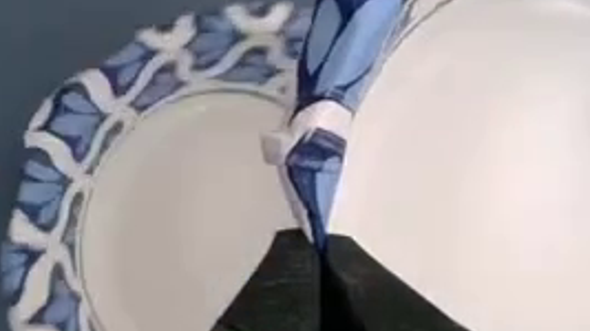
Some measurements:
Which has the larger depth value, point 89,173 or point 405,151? point 89,173
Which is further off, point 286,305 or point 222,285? point 222,285
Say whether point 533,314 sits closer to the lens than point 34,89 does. yes
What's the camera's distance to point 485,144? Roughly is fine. 6 inches
